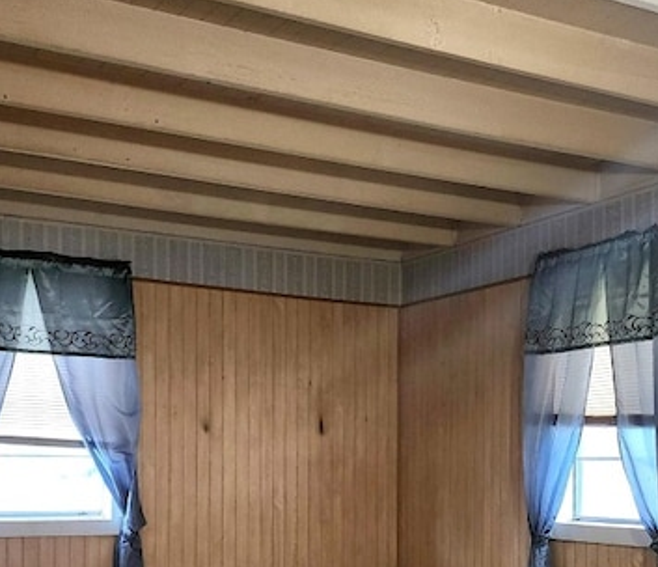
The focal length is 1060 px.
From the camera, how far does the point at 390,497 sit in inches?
276

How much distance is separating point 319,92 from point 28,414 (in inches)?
114

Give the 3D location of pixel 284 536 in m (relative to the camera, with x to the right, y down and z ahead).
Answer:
(-0.28, 1.59, 6.59)

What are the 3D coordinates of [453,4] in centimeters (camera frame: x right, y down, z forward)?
(42, -92, 359)

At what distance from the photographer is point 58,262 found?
6.04 metres

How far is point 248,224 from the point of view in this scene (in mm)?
6242

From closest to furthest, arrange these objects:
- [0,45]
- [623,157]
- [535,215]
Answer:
1. [0,45]
2. [623,157]
3. [535,215]

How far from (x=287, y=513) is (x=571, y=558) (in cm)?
192

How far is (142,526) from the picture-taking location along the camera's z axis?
611 centimetres

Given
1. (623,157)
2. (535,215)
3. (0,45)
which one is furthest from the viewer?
(535,215)

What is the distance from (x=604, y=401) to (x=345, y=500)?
2.10 meters

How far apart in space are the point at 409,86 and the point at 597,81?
740 mm

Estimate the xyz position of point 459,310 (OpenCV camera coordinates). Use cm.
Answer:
(82, 17, 662)

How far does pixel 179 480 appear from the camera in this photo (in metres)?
6.31

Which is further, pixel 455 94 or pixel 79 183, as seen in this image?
pixel 79 183

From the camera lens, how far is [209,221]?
615 centimetres

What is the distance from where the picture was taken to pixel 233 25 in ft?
12.6

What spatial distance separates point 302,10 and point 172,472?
363 cm

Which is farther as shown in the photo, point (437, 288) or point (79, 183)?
point (437, 288)

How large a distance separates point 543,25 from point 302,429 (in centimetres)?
364

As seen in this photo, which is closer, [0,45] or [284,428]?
[0,45]

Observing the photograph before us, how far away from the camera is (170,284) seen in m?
6.43

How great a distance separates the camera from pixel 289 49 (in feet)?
13.1
